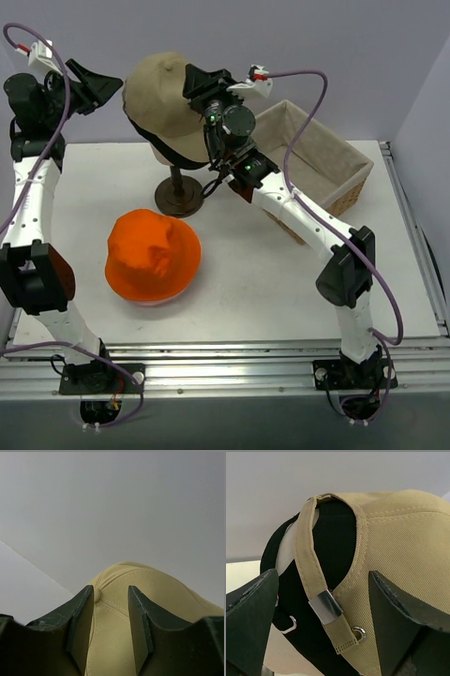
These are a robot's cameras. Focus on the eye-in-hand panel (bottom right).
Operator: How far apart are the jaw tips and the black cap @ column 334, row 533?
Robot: About 3.3 cm
